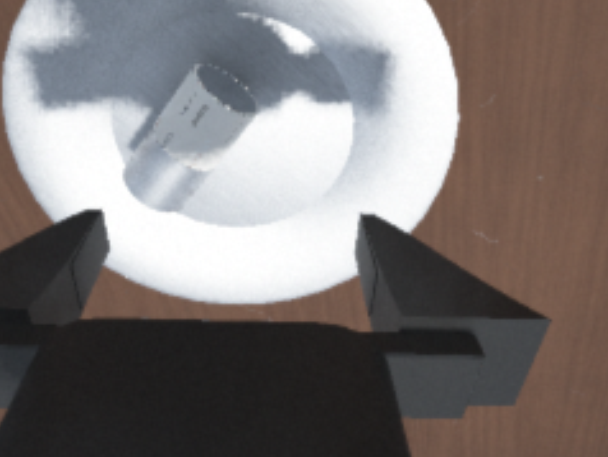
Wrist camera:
Operator: Say the depth of the battery seen at x=190, y=139. Give it in centimetres. No need to be exact. Format: JSON
Robot: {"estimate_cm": 18}
Operator: Looking at this photo, what's the depth of the plate seen at x=272, y=31? Give it in centimetres. No need to be exact. Format: JSON
Robot: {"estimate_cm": 18}
Operator: Estimate how far the surface at x=338, y=233 lies from the plate seen at x=272, y=31 in the physical scene. Give it in centimetres. No need to be exact. Format: JSON
Robot: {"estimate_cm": 11}
Operator: Which is at a greater distance from the camera, the surface at x=486, y=233 or the surface at x=435, y=430? Format: JSON
Robot: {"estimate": "surface at x=435, y=430"}
Operator: From the camera, how far is the surface at x=338, y=233? Give it in centimetres. No need to be exact. Format: JSON
Robot: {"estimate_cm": 25}
Operator: How far away does the surface at x=481, y=3 sit from the point where this was shot? Give it in centimetres. No need to be exact. Format: JSON
Robot: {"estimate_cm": 18}
